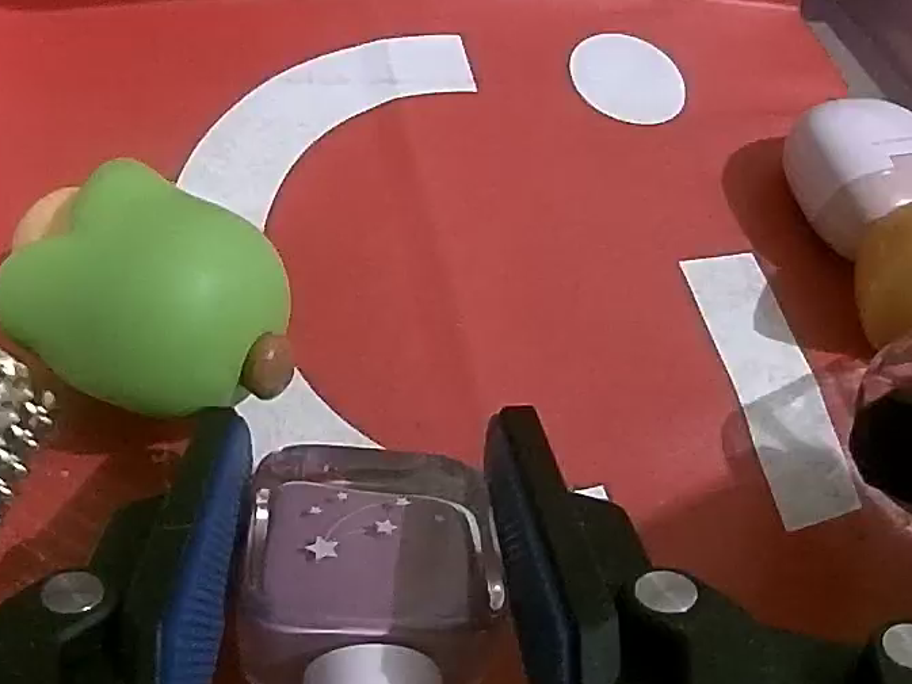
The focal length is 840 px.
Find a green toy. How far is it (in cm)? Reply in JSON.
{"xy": [133, 287], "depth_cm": 11.4}
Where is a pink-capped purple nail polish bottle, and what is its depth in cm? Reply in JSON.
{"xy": [373, 587], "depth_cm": 10.1}
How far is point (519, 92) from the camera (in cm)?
20.1
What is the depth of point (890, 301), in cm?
14.9
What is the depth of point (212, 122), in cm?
18.2
